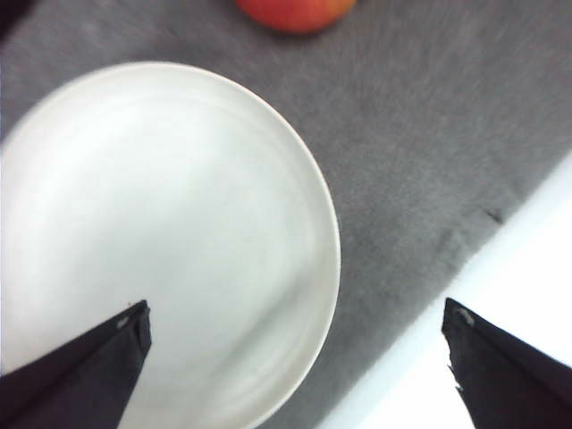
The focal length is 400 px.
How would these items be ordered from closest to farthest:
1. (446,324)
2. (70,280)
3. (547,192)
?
(446,324) → (547,192) → (70,280)

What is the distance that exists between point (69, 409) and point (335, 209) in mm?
164

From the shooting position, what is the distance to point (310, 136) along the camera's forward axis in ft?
0.751

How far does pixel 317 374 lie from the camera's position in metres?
0.225

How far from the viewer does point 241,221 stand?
0.748 feet

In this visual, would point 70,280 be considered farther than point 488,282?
Yes

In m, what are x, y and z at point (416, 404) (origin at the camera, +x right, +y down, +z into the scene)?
(0.063, 0.102, 0.218)

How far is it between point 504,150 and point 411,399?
0.464ft

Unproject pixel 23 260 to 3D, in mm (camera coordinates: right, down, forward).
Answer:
(-158, 27, 236)

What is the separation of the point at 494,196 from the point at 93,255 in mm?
227

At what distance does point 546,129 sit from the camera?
214 mm

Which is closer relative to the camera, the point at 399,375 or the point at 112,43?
the point at 399,375

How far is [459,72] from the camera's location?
220mm

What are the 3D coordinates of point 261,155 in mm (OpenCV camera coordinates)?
(-20, -32, 221)

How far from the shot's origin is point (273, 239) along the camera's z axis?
22.4cm

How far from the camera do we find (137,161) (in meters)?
0.237

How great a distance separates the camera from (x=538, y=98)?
215mm

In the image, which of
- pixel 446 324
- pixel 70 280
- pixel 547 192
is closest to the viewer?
pixel 446 324

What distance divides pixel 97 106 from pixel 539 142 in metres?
0.240

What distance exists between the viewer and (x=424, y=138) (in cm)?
22.1

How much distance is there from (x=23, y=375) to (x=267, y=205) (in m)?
0.154

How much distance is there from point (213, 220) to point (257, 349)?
0.076m
